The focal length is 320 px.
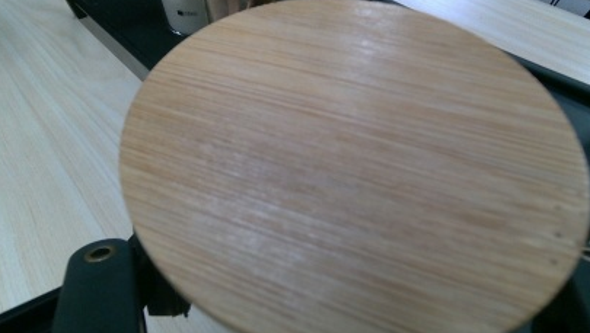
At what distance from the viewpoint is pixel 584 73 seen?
25.0 centimetres

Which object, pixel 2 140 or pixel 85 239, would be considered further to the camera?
pixel 2 140

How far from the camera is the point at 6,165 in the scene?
0.623 feet

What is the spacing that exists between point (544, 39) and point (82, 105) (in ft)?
1.236

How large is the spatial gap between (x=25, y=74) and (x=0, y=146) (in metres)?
0.071

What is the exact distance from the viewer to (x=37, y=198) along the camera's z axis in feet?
0.582

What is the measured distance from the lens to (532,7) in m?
0.307

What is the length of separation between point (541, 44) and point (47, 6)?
446mm

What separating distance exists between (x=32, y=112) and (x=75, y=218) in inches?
3.92

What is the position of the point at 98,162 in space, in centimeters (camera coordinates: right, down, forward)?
(-12.0, -0.3, 19.2)

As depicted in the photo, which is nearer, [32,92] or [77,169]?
[77,169]

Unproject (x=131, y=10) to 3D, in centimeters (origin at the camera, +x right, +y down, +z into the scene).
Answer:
(-13.9, -13.3, 26.6)

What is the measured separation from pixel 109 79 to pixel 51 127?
5.3cm

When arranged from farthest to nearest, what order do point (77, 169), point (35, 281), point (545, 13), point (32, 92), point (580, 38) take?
point (545, 13)
point (580, 38)
point (32, 92)
point (77, 169)
point (35, 281)

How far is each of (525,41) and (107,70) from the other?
34.7 cm

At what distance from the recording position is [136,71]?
9.18 inches

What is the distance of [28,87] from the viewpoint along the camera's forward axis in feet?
0.750

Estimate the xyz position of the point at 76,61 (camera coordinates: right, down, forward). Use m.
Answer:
(-0.172, -0.083, 0.246)

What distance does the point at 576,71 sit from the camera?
251 mm

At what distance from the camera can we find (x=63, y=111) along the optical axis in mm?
215

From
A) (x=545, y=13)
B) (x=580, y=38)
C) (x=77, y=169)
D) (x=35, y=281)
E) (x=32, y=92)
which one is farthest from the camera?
(x=545, y=13)

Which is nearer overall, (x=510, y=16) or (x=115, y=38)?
(x=115, y=38)

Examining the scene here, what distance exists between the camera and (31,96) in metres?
0.223
